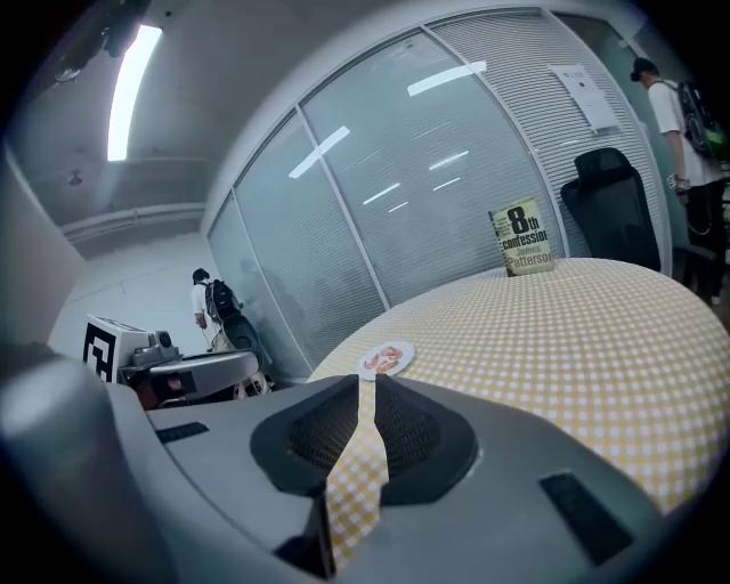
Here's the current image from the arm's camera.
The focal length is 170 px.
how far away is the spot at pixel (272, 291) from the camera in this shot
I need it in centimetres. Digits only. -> 154.0
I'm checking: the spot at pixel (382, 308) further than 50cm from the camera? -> yes
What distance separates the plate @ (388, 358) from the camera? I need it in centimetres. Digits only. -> 40.4
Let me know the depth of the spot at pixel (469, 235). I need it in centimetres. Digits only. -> 78.0
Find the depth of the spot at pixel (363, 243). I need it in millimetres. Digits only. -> 1036
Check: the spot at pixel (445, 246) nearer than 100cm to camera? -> yes
